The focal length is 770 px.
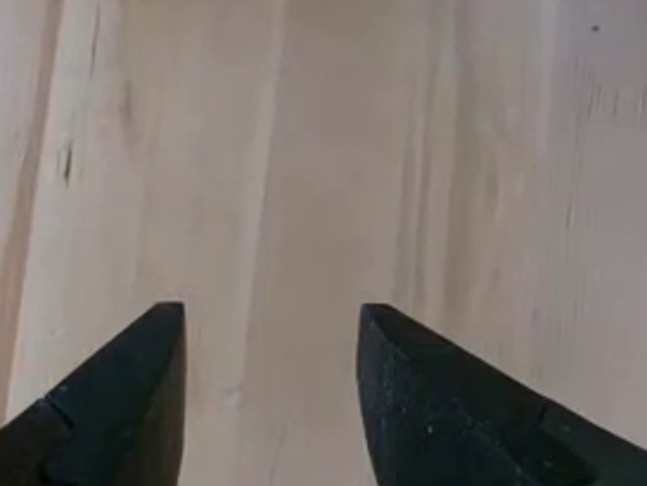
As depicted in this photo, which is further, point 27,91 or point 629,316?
point 27,91

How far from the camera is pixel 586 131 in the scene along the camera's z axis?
260 mm

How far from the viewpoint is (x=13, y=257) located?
280 millimetres

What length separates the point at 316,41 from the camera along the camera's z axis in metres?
0.271

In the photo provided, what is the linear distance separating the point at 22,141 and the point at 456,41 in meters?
0.163

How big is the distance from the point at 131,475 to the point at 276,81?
8.71 inches

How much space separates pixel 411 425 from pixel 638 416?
0.626ft

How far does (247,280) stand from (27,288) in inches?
3.36

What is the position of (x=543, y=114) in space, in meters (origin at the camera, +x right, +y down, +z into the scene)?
(0.071, -0.042, 0.261)

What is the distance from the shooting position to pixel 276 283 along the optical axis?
0.882 ft

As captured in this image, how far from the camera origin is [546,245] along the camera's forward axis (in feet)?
0.852

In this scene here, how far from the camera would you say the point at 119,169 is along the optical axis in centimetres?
27.7

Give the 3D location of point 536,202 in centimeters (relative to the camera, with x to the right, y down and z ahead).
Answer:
(6.8, -1.3, 26.0)

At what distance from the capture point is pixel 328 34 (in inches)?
10.64

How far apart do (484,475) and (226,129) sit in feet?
0.708

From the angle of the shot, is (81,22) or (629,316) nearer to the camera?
(629,316)

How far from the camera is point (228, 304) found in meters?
0.270

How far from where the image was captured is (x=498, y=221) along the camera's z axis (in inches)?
10.30

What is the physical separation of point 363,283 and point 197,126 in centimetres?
8.1

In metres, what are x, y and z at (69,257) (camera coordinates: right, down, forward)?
(-0.095, 0.005, 0.278)
